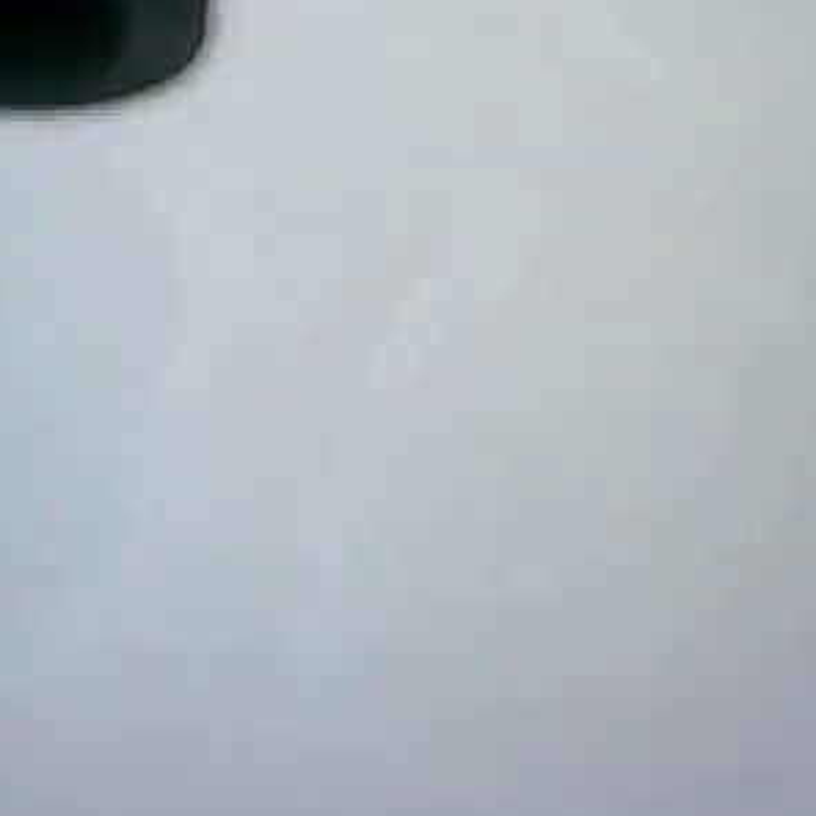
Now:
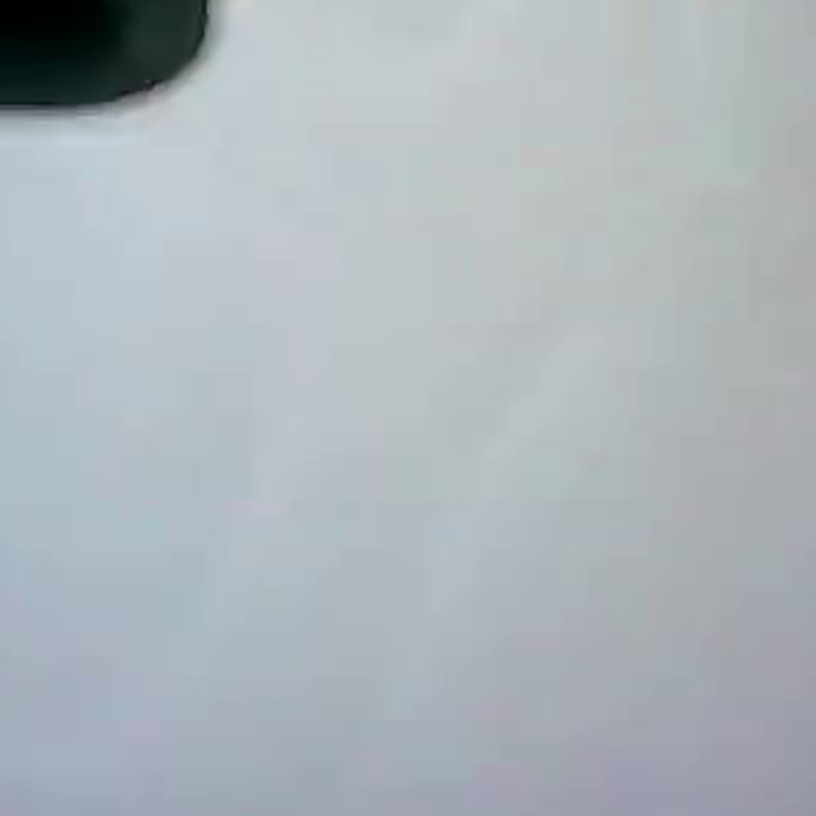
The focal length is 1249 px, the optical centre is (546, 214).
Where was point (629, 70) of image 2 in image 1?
[557, 78]
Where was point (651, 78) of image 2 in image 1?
[579, 85]
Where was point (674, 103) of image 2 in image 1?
[602, 108]
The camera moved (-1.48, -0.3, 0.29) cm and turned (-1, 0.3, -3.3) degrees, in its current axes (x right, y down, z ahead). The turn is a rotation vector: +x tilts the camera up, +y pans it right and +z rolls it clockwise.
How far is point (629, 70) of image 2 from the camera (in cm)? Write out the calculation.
Same point in image 1: (557, 78)
Lens distortion: small
Corrected for the turn = (557, 78) rotated by (1, -0.3, 3.3) degrees = (559, 57)
Disparity in x = 559 - 629 = -70 px
Pixels from centre = 559 - 546 = 13 px
Depth = (focal length * move right - pixels from centre * move ahead) / disparity = (1249 * (-1.48) - 13 * 0.29) / (-70) = (-1848.52 - 3.77) / (-70) = -1852.29 / (-70) = 26.5 cm
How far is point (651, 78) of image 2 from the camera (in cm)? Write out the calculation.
Same point in image 1: (579, 85)
Lens distortion: small
Corrected for the turn = (579, 85) rotated by (1, -0.3, 3.3) degrees = (581, 65)
Disparity in x = 581 - 651 = -70 px
Pixels from centre = 581 - 546 = 35 px
Depth = (focal length * move right - pixels from centre * move ahead) / disparity = (1249 * (-1.48) - 35 * 0.29) / (-70) = (-1848.52 - 10.15) / (-70) = -1858.67 / (-70) = 26.6 cm
